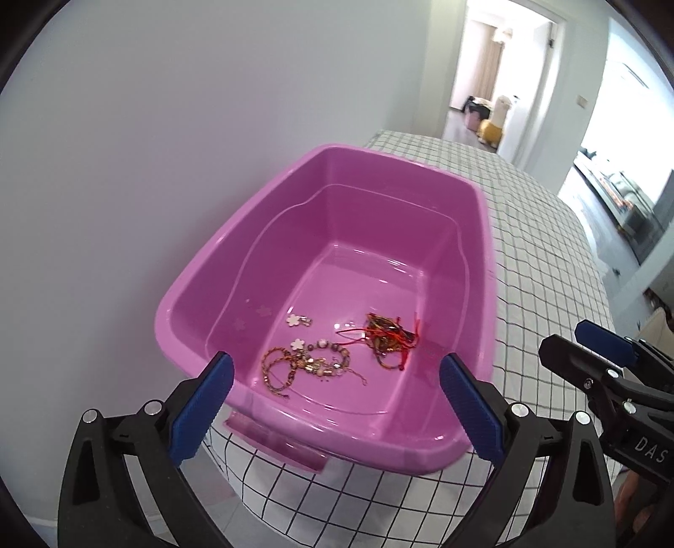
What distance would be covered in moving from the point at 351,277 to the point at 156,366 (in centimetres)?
32.8

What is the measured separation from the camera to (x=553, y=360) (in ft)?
0.32

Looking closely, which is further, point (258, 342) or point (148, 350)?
point (258, 342)

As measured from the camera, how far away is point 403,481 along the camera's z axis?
0.24 metres

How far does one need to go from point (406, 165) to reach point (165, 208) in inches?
12.36

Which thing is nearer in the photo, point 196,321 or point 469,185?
point 196,321

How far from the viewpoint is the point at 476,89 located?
3.74 meters

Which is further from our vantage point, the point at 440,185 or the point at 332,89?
the point at 332,89

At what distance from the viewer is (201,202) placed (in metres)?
0.26

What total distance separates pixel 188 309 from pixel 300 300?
0.21 metres

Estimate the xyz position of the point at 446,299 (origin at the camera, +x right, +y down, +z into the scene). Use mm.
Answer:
(138, 22, 307)

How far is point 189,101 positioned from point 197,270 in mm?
168

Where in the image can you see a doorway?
[501,72]

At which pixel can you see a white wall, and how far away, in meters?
(148, 148), 0.159 meters

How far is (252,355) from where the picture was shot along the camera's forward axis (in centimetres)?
32.1

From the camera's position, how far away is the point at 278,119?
0.32m

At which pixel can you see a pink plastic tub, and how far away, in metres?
(480,236), 0.247 metres

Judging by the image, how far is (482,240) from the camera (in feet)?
0.79

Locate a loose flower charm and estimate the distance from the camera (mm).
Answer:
(297, 321), 371 mm

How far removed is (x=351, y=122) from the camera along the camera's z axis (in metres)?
0.58

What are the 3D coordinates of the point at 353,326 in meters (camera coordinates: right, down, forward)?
(0.023, 0.066, 0.373)
